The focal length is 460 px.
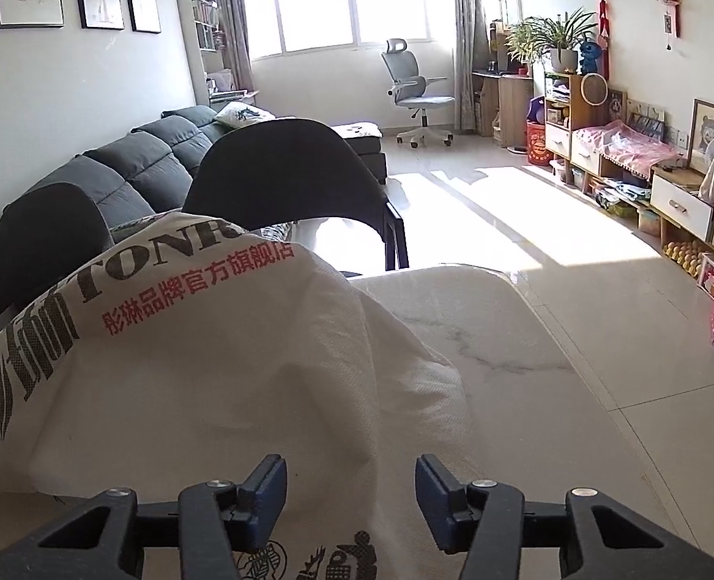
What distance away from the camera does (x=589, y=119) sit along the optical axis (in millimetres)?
2706

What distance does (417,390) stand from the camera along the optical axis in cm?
29.4

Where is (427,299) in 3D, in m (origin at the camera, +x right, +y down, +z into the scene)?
(0.063, 0.008, 0.408)

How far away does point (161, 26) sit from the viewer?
2752 mm

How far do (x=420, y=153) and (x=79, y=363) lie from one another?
4.092 m

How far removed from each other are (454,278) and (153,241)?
30.2 centimetres

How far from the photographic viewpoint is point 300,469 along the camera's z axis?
169mm

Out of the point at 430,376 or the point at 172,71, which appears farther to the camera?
the point at 172,71

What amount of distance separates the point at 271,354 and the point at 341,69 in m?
4.902

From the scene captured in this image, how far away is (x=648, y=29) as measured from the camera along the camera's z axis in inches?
78.31

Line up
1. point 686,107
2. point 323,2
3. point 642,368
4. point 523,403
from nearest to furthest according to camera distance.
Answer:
1. point 523,403
2. point 642,368
3. point 686,107
4. point 323,2

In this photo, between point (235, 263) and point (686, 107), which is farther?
point (686, 107)

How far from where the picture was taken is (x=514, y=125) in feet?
12.784

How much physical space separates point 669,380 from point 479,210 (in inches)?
64.84

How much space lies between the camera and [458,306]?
0.394 metres

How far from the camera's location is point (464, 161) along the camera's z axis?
3.685 m

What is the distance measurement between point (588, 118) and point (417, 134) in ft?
6.233

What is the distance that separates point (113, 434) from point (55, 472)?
38 millimetres

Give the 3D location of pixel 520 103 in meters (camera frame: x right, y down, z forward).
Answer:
(1.478, -1.747, 3.774)

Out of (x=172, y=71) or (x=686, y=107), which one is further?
(x=172, y=71)

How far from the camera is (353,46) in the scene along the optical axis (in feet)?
14.309

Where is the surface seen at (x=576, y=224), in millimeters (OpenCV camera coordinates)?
(1243, -405, 2399)

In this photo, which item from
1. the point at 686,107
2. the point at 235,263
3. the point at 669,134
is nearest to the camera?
the point at 235,263
